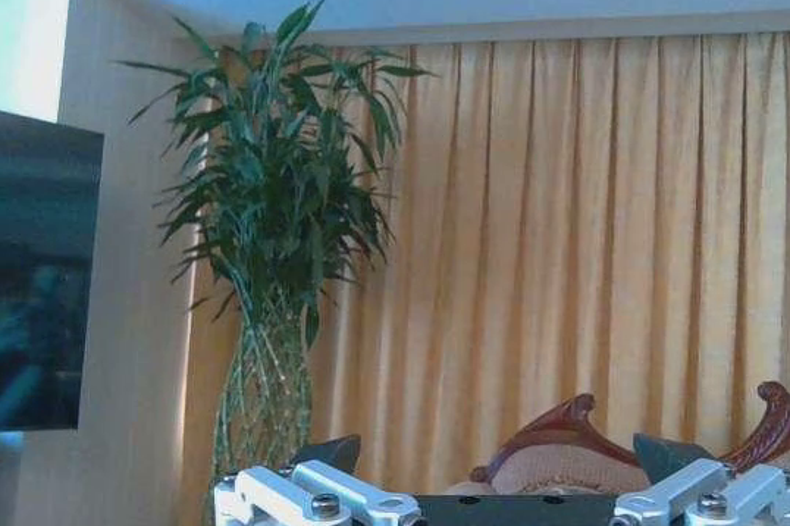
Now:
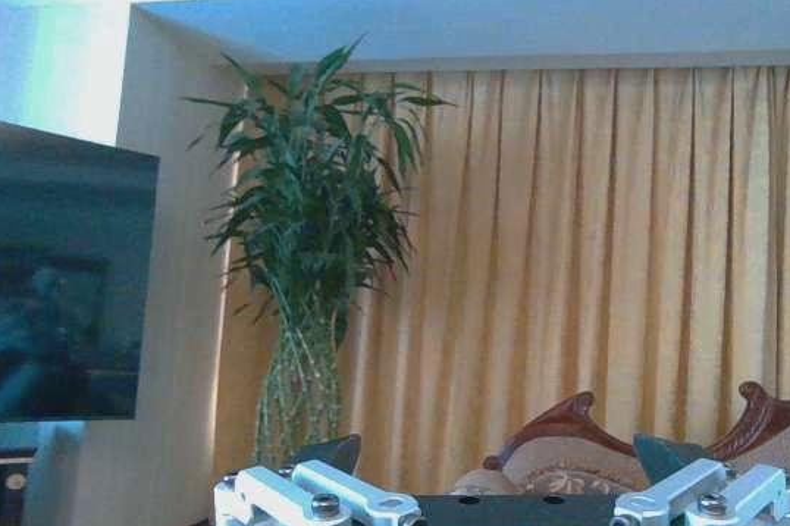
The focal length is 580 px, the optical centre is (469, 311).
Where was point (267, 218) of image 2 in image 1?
[225, 201]
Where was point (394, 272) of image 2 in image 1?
[372, 262]
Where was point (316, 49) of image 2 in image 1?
[285, 17]
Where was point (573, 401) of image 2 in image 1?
[571, 405]
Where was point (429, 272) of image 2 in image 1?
[413, 263]
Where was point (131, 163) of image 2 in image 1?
[72, 141]
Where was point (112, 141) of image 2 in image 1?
[53, 117]
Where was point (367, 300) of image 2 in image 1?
[344, 294]
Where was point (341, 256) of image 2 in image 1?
[308, 243]
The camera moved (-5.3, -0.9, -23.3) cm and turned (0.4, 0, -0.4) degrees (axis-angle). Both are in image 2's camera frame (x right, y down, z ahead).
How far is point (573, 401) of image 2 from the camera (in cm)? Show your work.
Same point in image 1: (571, 405)
Lens distortion: small
Corrected for the turn = (571, 405) rotated by (-0.4, 0, 0.4) degrees = (570, 410)
Parallax in y = 410 − 401 = 9 px, too small to triangulate
Depth by eye ≈ 206.2 cm
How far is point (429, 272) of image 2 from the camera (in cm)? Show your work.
Same point in image 1: (413, 263)
Lens distortion: small
Corrected for the turn = (413, 263) rotated by (-0.4, 0, 0.4) degrees = (413, 267)
Parallax in x = 413 − 429 = -16 px
Pixels from centre = 413 − 469 = -56 px
Depth = (focal length × move right − pixels from centre × move ahead) ÷ parallax = (580 × (-5.3) − (-56) × (-23.3)) ÷ (-16) = (-3074 − 1304.8) ÷ (-16) = -4378.8 ÷ (-16) = 273.7 cm
